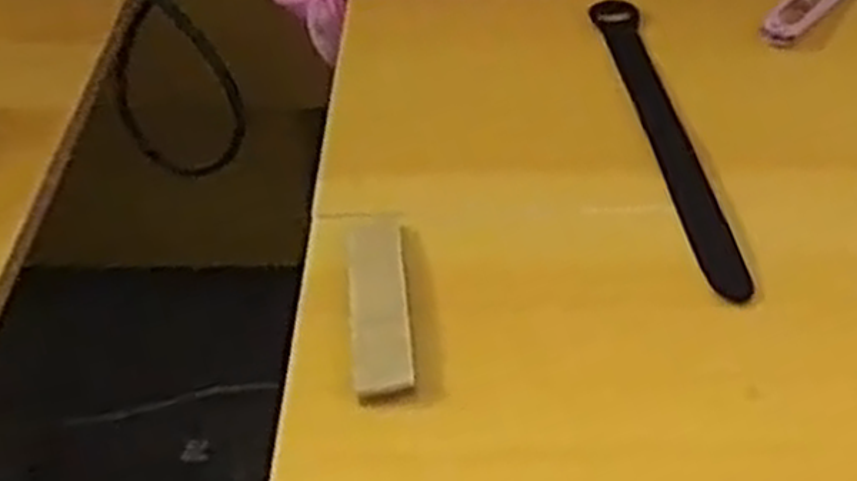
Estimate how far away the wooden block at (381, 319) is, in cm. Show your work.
Edges: (371, 217), (386, 397)
True span ≈ 7.3 cm
Apparent span = sqrt((386 - 371)^2 + (397 - 217)^2) = 181 px
Focal length ≈ 1120 px
Distance from the camera = focal length * true span / apparent span = 1120 * 7.3 / 181 = 45.2 cm
